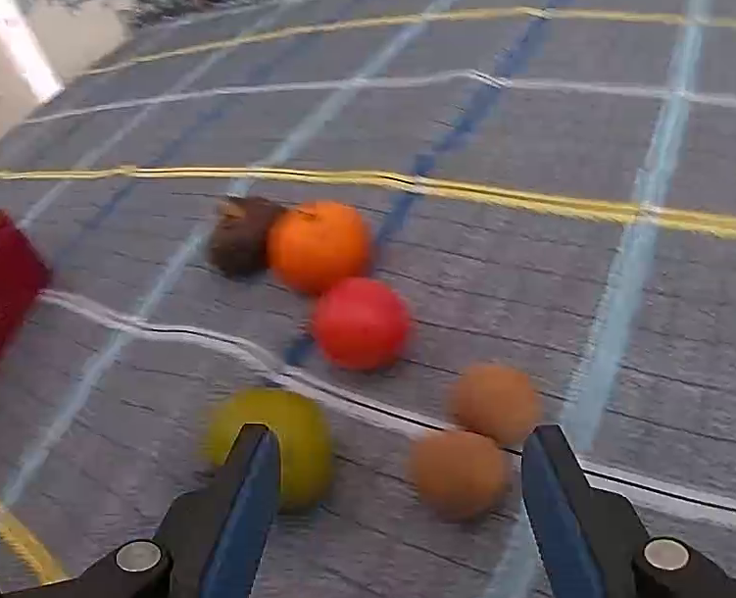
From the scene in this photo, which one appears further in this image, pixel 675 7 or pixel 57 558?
pixel 675 7

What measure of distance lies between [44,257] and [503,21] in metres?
0.356

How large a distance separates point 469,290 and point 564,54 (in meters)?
0.203

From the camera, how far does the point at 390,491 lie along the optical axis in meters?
0.171

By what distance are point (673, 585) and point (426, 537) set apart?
98 millimetres

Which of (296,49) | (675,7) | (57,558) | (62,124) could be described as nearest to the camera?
(57,558)

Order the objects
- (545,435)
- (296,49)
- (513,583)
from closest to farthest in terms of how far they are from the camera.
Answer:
1. (545,435)
2. (513,583)
3. (296,49)

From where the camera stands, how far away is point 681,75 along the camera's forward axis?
281 mm

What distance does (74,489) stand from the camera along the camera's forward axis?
0.677 feet

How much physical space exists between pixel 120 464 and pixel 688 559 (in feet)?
0.641

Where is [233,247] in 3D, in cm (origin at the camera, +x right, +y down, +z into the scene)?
(-5.7, -2.2, 25.3)

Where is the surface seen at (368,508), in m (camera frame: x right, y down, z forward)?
(0.000, 0.061, 0.169)

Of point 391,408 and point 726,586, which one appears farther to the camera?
point 391,408

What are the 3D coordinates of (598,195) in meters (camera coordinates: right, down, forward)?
(0.094, -0.042, 0.233)

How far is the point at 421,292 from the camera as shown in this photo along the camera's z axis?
0.736ft

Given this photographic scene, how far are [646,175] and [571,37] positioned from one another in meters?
0.163

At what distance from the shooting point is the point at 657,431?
0.156m

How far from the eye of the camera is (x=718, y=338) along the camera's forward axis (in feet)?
0.552

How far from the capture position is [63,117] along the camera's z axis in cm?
58.1

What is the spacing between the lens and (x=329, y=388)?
206mm

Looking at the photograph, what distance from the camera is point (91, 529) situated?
0.189 metres

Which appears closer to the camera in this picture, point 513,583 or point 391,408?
point 513,583

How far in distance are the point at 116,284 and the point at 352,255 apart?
146mm
